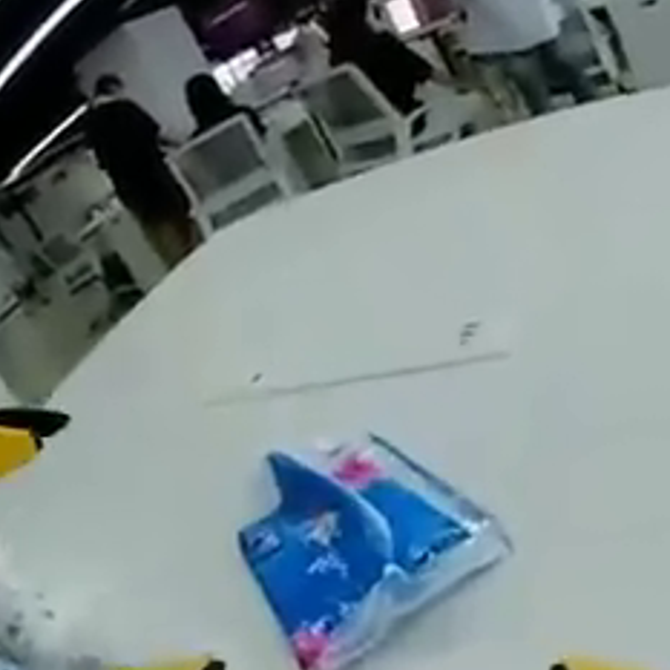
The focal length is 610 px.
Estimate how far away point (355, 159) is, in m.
2.652
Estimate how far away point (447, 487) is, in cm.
31.0
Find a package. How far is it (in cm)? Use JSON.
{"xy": [366, 536], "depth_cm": 28.0}
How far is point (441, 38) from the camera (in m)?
2.904
